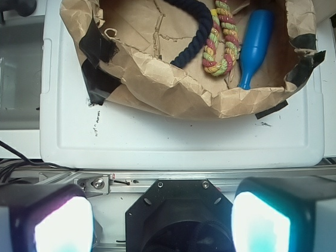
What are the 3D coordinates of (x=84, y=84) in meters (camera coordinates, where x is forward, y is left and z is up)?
(0.273, 0.119, 0.059)

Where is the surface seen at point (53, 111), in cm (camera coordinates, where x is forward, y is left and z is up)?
(26.7, 16.1, 2.1)

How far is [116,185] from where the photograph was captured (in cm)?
26.9

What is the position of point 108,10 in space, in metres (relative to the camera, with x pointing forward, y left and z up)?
(0.276, 0.087, 0.170)

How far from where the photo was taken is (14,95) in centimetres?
27.6

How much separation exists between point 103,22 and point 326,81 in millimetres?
324

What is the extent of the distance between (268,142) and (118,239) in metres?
0.249

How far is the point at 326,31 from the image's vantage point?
0.294 m

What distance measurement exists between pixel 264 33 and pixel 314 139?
16.8 cm

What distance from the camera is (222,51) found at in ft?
0.942

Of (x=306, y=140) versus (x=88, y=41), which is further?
(x=306, y=140)

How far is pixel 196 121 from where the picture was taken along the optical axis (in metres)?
0.278

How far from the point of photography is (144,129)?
0.899 feet

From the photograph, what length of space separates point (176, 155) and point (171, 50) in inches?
5.95

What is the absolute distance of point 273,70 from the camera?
0.922ft

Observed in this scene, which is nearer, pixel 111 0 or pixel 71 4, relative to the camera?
pixel 71 4

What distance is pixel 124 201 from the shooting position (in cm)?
26.8

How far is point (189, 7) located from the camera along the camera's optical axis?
27.8 centimetres

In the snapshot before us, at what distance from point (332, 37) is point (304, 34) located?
0.565ft

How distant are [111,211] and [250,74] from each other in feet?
0.875
